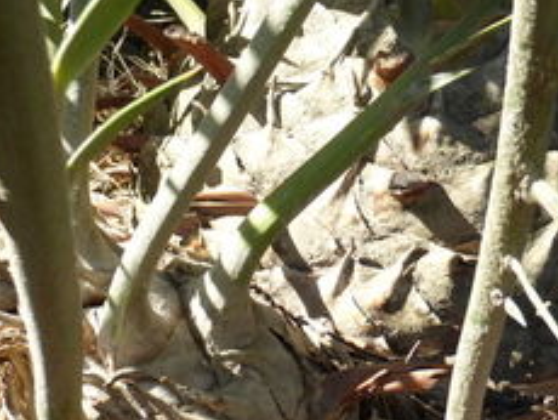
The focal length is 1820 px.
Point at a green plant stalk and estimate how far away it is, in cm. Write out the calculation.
Location: (338, 159)
Endpoints: (207, 282), (476, 23)
Span in pixels = sqrt((476 - 207)**2 + (282 - 23)**2) = 373 px
Real span ~ 16.3 cm
Depth = focal length * real span / span in pixels = 1820 * 16.3 / 373 = 79.5 cm
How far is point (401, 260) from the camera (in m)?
0.89
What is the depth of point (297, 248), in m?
0.92
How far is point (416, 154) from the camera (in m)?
0.89
